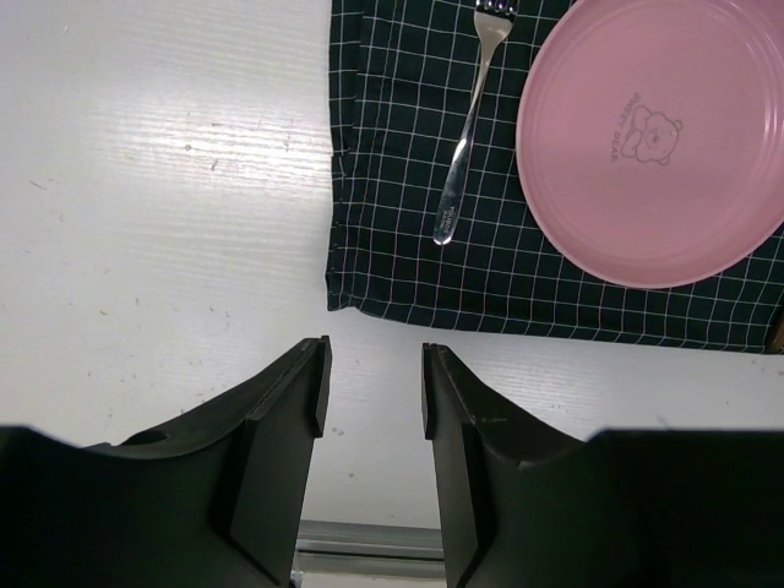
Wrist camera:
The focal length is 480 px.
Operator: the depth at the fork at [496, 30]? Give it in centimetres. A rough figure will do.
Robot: 30
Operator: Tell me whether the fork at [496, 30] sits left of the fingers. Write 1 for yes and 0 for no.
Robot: 0
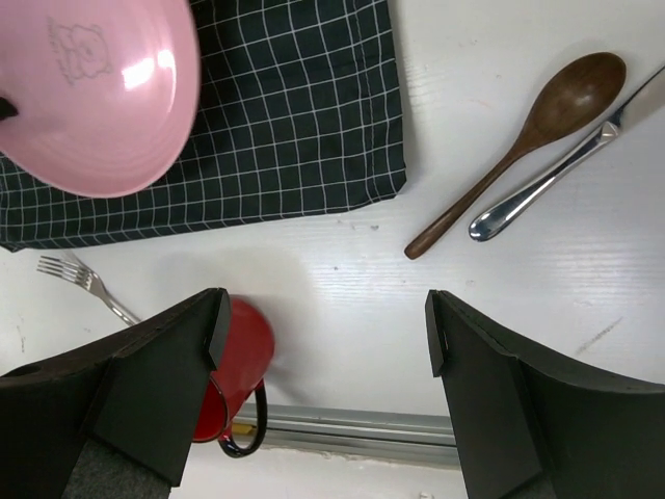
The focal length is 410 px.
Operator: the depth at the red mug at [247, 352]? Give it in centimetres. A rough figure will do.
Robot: 32
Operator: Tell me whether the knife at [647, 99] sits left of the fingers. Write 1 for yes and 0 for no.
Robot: 0
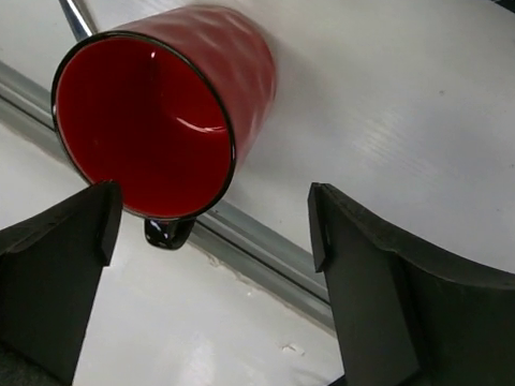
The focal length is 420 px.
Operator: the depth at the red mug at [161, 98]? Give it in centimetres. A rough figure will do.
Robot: 26
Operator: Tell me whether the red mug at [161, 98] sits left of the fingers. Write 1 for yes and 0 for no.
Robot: 1
